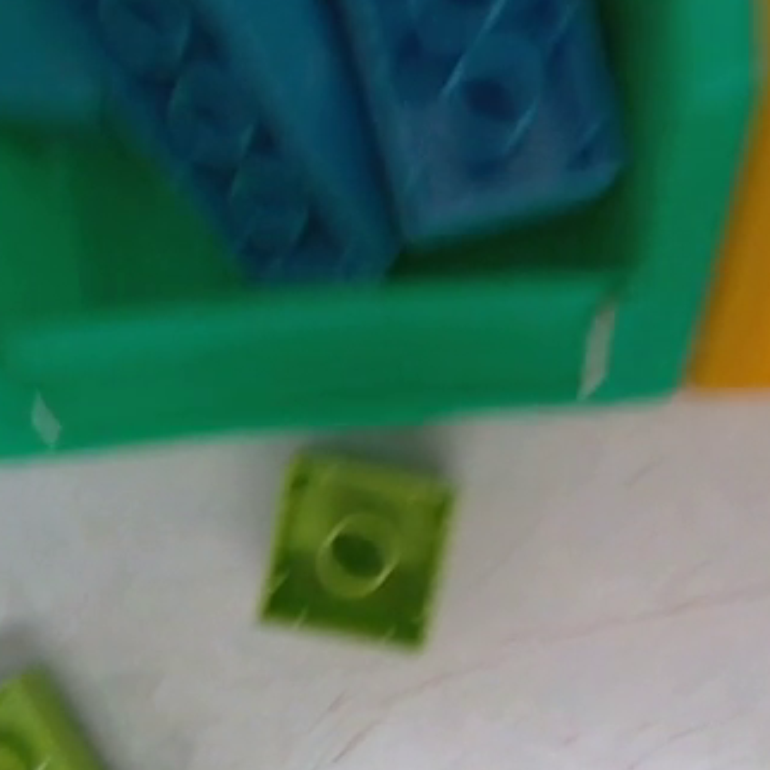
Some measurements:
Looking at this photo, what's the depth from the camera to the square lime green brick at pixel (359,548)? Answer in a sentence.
It's roughly 17.2 centimetres from the lens.
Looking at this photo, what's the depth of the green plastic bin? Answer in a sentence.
It's roughly 16.0 centimetres from the lens.
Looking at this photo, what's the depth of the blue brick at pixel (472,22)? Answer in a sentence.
It's roughly 13.6 centimetres from the lens.
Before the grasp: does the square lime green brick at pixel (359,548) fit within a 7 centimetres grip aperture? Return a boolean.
true
